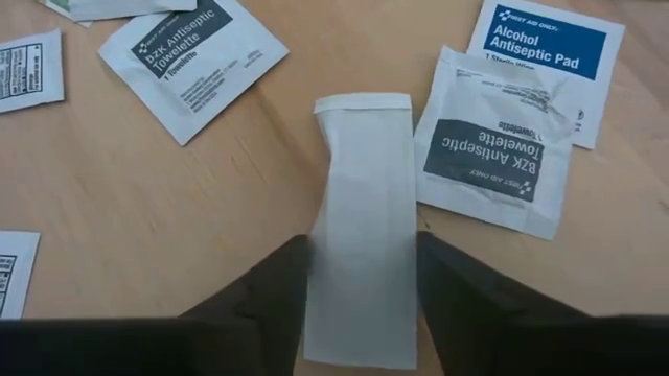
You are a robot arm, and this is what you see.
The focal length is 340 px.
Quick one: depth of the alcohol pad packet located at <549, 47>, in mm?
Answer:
118 millimeters
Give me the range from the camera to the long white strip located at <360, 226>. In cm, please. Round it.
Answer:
11 centimeters
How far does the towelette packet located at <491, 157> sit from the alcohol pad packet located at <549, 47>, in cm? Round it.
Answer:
5 centimeters
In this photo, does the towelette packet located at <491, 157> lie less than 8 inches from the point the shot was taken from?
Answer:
Yes
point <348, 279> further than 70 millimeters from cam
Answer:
Yes
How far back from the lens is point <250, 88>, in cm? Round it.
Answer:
12 centimeters
